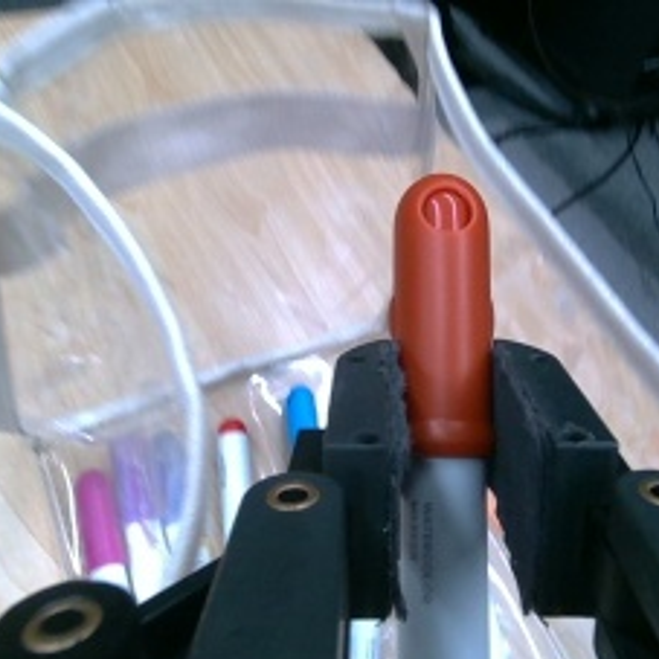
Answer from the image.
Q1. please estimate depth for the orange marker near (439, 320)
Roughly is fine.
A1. I'd estimate 0.11 metres.

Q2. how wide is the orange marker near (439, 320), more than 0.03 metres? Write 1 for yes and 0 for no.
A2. 0

